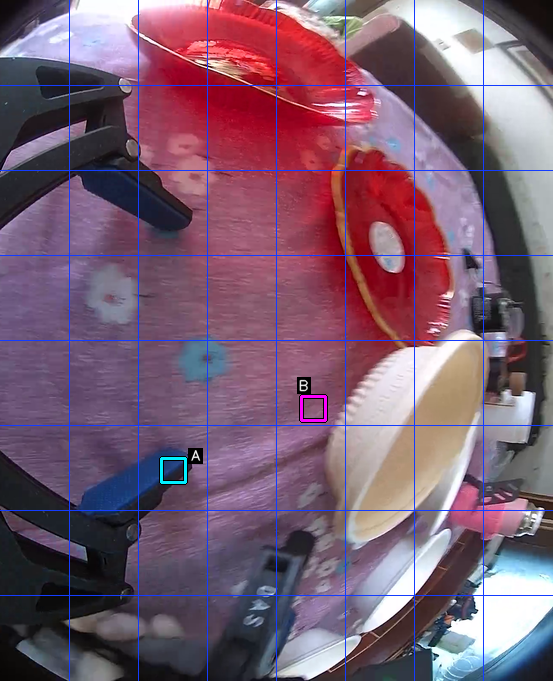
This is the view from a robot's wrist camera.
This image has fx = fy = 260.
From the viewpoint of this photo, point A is 8.9cm away.
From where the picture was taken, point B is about 14.8cm away.
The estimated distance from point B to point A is 8.8cm.
